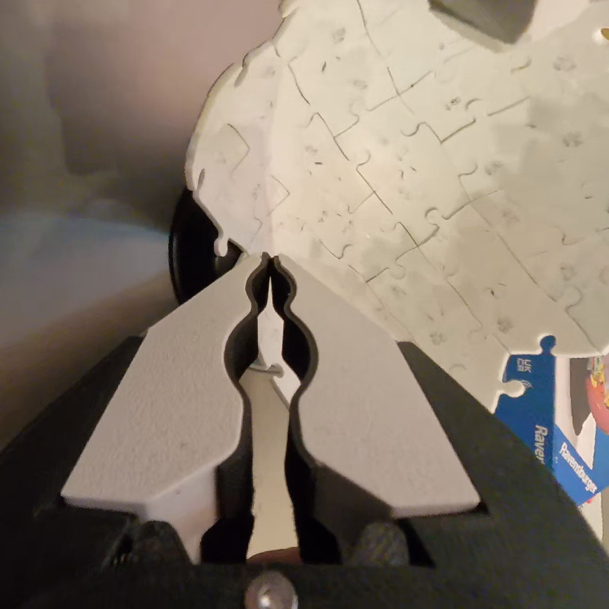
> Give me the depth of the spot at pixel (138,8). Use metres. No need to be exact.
Somewhere near 0.13 m.
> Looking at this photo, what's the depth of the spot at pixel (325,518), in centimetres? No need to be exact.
Close to 8 cm.
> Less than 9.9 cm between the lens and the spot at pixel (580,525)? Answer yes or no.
Yes.
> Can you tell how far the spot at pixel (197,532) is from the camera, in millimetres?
I'd say 72 mm.
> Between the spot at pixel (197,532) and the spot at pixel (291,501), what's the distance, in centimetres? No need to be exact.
Around 11 cm, point to point.
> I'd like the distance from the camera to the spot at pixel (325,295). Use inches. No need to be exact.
Looks like 4 in.
